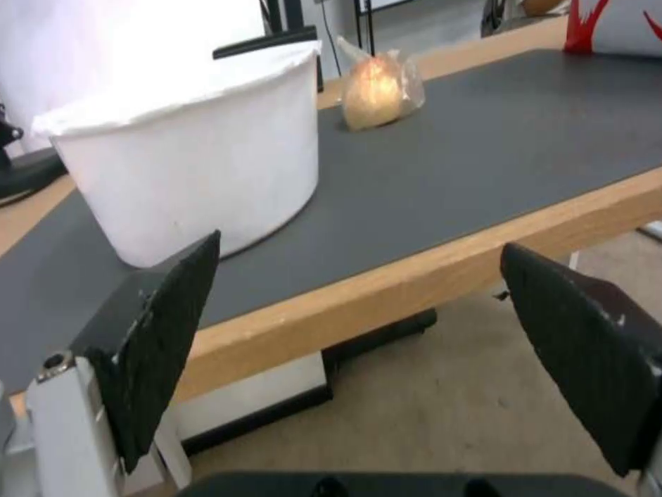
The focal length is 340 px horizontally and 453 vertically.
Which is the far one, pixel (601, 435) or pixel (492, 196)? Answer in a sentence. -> Comparing pixel (492, 196) and pixel (601, 435), the more distant object is pixel (492, 196).
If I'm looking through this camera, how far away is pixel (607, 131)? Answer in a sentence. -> Looking through the camera, pixel (607, 131) is about 31.6 cm away.
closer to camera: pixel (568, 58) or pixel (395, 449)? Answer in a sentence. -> Comparing pixel (568, 58) with pixel (395, 449), the nearer to the camera is pixel (568, 58).
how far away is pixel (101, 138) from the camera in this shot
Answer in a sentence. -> In camera coordinates, pixel (101, 138) has a depth of 21.4 cm.
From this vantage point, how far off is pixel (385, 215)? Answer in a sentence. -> Pixel (385, 215) appears at a camera distance of 28.0 cm.
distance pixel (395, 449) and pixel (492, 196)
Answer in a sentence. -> Pixel (395, 449) and pixel (492, 196) sit about 87.3 cm from each other.
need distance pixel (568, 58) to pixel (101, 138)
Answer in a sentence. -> The real-world distance between pixel (568, 58) and pixel (101, 138) is approximately 62.5 cm.
